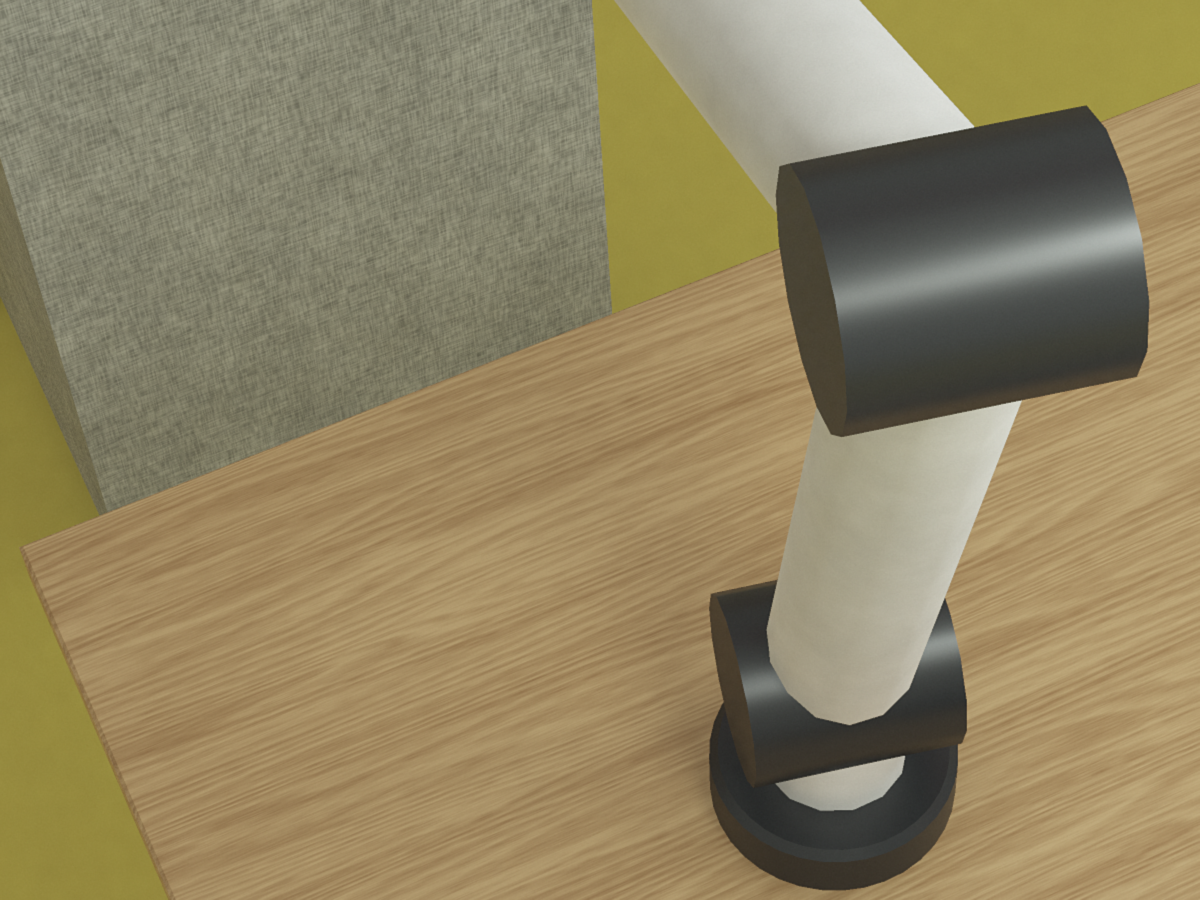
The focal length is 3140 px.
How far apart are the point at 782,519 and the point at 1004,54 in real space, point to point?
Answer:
Approximately 4.4 feet
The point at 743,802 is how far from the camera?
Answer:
Approximately 4.6 feet
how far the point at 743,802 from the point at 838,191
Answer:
Approximately 1.7 feet
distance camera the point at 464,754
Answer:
Approximately 4.8 feet
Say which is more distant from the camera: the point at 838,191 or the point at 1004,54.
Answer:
The point at 1004,54
